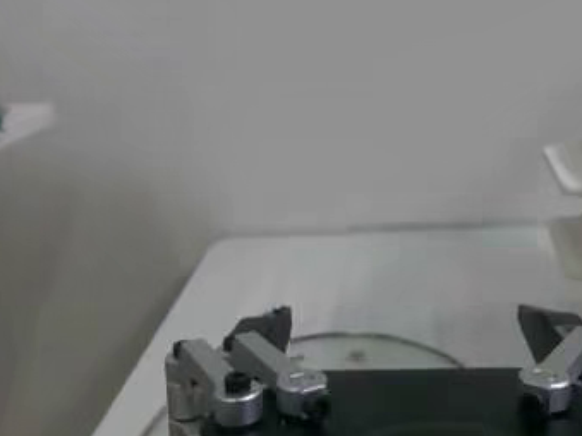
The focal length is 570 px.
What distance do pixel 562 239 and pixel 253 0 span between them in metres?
0.42

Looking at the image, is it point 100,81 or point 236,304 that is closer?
point 236,304

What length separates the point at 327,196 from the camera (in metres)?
0.71

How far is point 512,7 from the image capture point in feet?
1.90

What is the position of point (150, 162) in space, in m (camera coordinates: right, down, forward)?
(-0.170, -0.070, 0.729)

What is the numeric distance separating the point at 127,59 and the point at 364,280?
0.37 metres

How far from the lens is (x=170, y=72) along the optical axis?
0.68m

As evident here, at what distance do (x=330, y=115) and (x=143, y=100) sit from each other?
223 millimetres

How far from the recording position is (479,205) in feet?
2.24

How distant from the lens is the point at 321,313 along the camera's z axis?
0.58m

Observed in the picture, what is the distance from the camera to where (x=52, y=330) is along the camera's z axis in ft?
2.81

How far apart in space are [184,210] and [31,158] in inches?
7.70

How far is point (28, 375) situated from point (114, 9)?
1.803 ft

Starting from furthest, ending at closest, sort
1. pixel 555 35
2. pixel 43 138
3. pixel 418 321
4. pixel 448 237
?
pixel 43 138 → pixel 448 237 → pixel 555 35 → pixel 418 321

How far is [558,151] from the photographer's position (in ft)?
1.21

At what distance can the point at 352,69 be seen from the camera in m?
0.64

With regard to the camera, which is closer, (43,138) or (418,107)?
(418,107)

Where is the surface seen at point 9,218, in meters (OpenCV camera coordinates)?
(-0.358, -0.001, 0.790)

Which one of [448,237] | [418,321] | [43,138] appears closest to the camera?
[418,321]

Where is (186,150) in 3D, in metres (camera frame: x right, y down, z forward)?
(-0.125, -0.084, 0.715)

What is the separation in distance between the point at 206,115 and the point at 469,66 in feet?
1.04

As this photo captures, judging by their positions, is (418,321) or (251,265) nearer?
(418,321)

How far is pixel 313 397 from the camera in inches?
6.27
